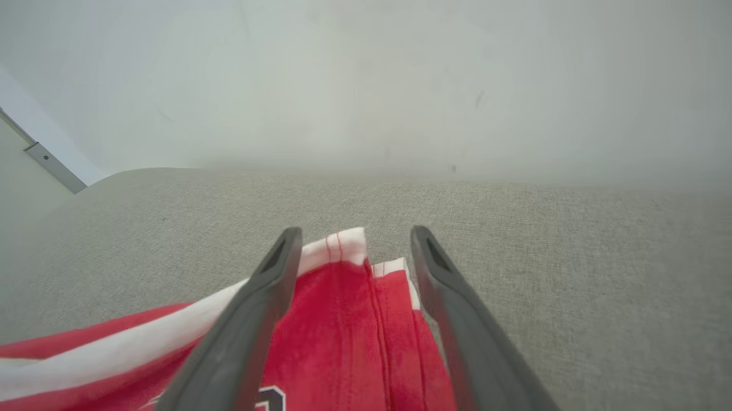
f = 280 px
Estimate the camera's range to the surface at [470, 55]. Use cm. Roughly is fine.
approx. 25 centimeters
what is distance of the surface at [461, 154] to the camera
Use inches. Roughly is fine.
approx. 13 inches
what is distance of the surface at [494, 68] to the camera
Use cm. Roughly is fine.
approx. 25 centimeters
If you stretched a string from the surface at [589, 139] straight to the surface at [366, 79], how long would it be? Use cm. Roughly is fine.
approx. 23 centimeters
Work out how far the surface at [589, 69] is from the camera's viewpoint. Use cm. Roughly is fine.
approx. 22 centimeters
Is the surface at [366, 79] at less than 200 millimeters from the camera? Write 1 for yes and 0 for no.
0
